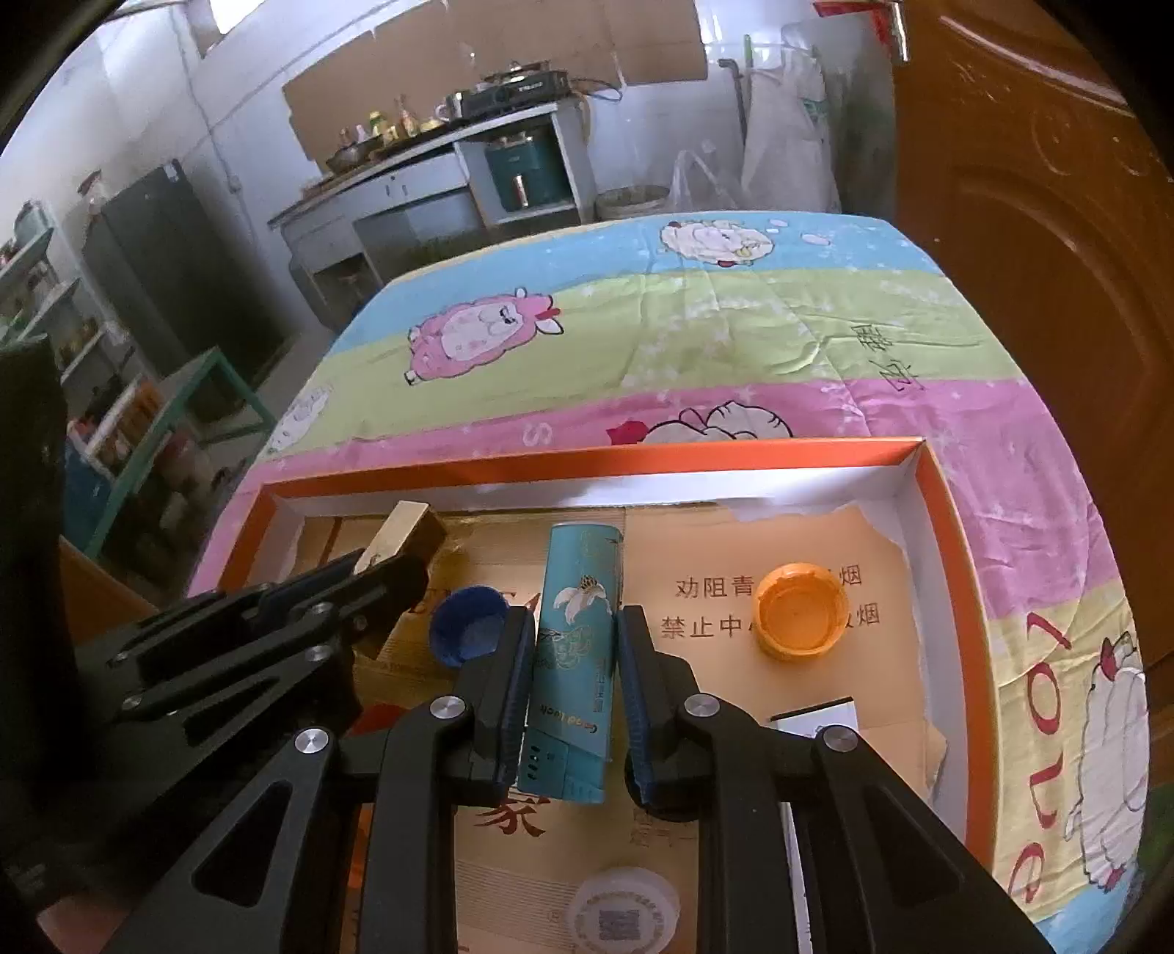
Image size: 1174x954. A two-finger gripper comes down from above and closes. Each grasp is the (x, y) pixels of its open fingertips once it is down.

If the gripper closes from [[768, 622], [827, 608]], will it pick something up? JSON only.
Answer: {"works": false, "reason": "too_narrow"}

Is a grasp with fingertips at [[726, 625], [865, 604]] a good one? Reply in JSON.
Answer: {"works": true}

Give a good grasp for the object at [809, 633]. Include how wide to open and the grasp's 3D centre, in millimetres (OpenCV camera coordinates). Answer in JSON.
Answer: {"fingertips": [[724, 583], [870, 648]], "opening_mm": 53, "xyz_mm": [68, 35, 126]}

